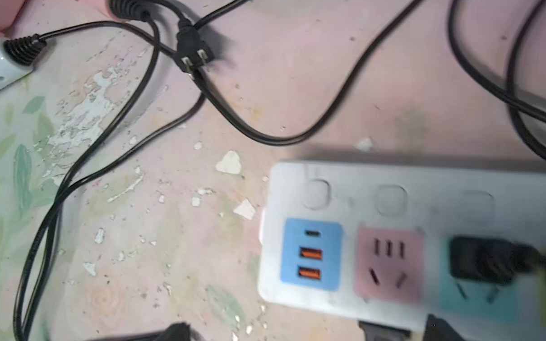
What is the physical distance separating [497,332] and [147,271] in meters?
0.225

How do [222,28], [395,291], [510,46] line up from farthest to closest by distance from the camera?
[222,28], [510,46], [395,291]

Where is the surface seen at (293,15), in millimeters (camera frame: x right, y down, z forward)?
(17, -113, 232)

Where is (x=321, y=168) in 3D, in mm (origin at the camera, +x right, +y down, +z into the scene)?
(29, -1, 175)

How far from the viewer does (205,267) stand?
0.741ft

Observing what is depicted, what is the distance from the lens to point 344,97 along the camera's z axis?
0.208m

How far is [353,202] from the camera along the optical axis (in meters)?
0.167

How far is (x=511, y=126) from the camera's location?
0.171 m

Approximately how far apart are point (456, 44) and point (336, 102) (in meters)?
0.084

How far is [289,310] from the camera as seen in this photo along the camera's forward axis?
20.1 centimetres

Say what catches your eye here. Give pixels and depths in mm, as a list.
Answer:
- white power strip [330, 203]: 171 mm
- loose black plug [192, 50]: 230 mm

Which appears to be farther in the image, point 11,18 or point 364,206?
point 11,18

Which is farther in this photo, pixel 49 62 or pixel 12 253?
pixel 49 62

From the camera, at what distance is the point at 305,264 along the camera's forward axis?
0.171 meters

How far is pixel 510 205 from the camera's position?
142 millimetres

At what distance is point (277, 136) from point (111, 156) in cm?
15.0

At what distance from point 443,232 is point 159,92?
234mm

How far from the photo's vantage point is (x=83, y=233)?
10.60 inches
